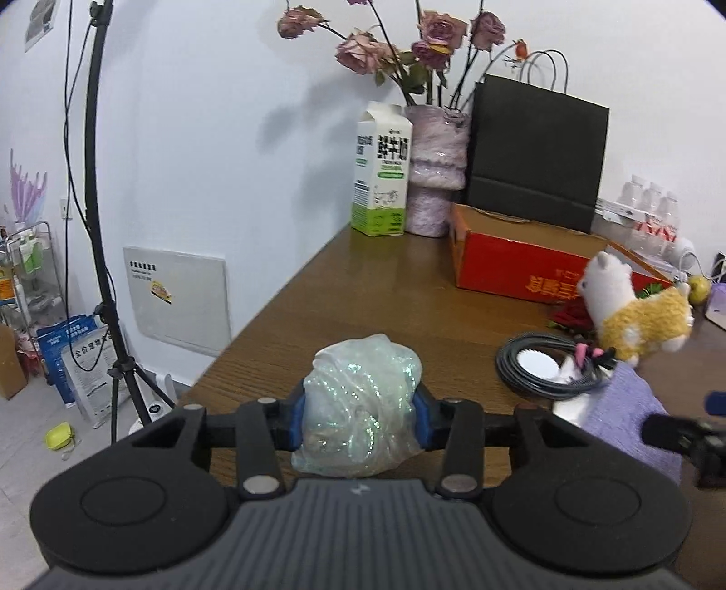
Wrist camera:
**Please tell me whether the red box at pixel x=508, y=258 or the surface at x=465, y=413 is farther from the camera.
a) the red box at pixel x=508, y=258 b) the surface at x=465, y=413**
a

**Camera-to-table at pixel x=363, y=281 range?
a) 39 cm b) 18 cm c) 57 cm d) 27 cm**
a

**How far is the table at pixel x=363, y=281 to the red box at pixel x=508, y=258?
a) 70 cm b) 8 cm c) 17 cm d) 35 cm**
c

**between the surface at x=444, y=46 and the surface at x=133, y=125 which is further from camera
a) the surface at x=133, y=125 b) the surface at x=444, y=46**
a

